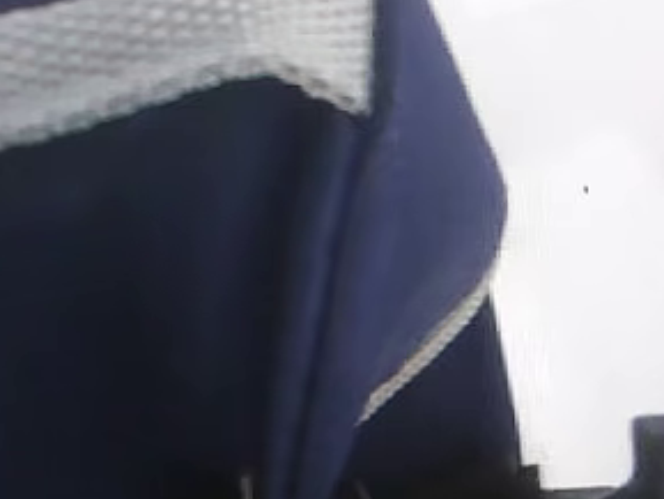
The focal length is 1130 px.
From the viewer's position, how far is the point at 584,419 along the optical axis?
0.559 meters

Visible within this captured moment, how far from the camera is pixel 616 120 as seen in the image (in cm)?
66.9

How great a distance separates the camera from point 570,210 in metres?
0.610

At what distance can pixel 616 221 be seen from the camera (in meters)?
0.634

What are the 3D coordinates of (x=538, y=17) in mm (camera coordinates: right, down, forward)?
(117, -132, 655)

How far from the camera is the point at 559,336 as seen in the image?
569 mm

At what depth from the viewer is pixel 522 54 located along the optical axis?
63.3 centimetres

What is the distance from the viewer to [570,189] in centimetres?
61.6

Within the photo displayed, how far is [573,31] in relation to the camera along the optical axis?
0.672 meters

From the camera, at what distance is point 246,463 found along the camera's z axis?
12.0 cm
